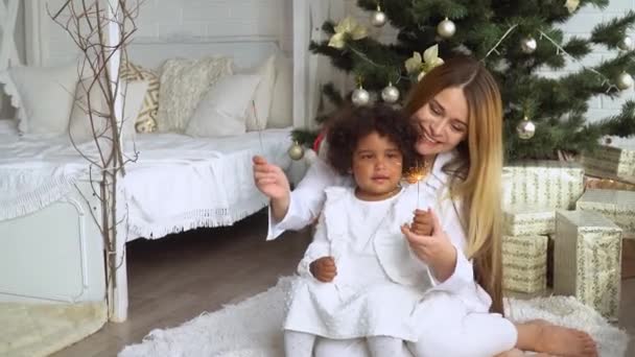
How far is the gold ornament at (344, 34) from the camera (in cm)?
227.9
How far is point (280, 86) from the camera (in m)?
2.949
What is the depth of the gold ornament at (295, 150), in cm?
238.9
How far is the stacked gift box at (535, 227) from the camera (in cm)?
214.3
